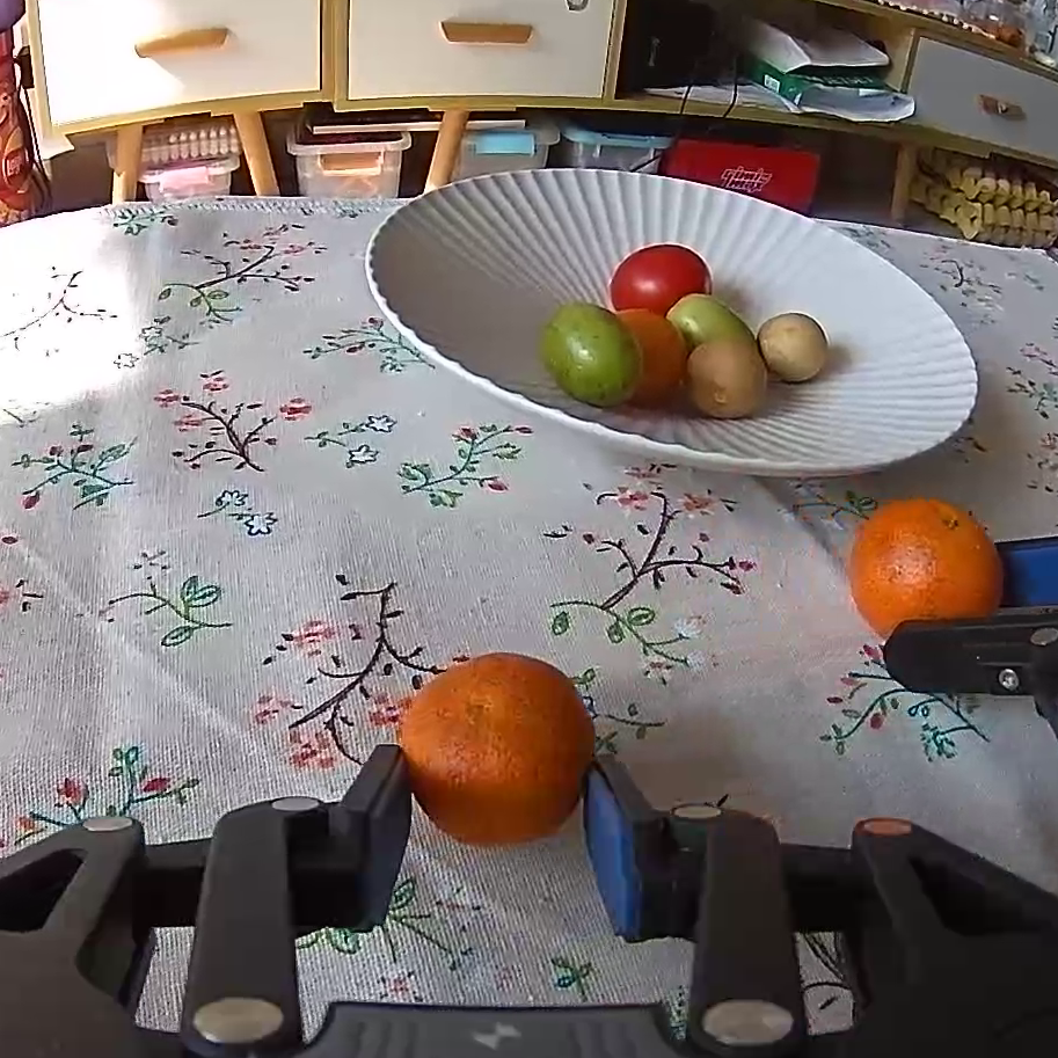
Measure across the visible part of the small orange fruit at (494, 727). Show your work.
Real size: about 3.4 cm
Opposite edges: (474, 658), (527, 841)
Size in pixels = sqrt((527 - 474)^2 + (841 - 658)^2) = 191 px
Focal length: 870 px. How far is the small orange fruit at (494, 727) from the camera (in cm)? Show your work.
Distance from the camera = focal length * real size / size in pixels = 870 * 3.4 / 191 = 15.5 cm
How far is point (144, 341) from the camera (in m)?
0.299
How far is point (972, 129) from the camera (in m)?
1.237
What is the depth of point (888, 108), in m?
1.150
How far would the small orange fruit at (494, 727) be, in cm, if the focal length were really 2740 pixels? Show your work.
Distance from the camera = focal length * real size / size in pixels = 2740 * 3.4 / 191 = 48.8 cm
